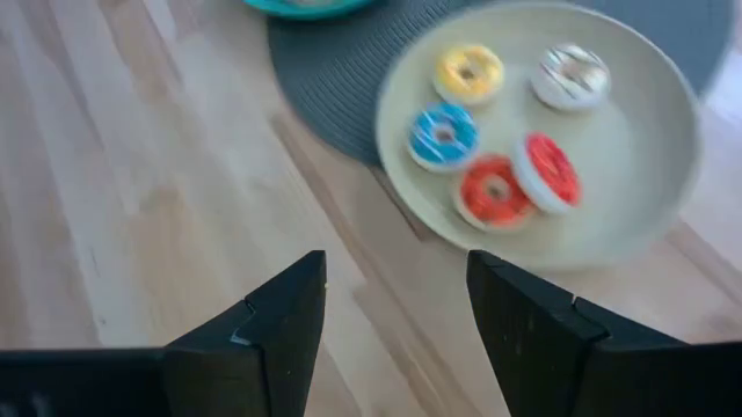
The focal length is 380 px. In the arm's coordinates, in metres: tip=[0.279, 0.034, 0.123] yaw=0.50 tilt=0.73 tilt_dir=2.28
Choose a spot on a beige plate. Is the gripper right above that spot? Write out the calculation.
Beige plate: at (649, 174)
Going straight down, the gripper lands at: (428, 313)
Gap right in the image ≈ 0.144 m
Gap up in the image ≈ 0.083 m
Image right, in the arm's axes = (cos(yaw), sin(yaw)) = (cos(0.50), sin(0.50)) = (0.878, 0.479)
Image up, in the arm's axes = (-sin(yaw), cos(yaw)) = (-0.479, 0.878)
Move = gap right × image right + gap up × image up = 0.144 × (0.878, 0.479) + 0.083 × (-0.479, 0.878) = (0.087, 0.142) m
New position = tip + move = (0.279, 0.034) + (0.087, 0.142) = (0.366, 0.176) m
Length of the move = √(0.087² + 0.142²) = 0.167 m
Lined up (within 0.02 m)? 0.167 ≥ 0.02, so no
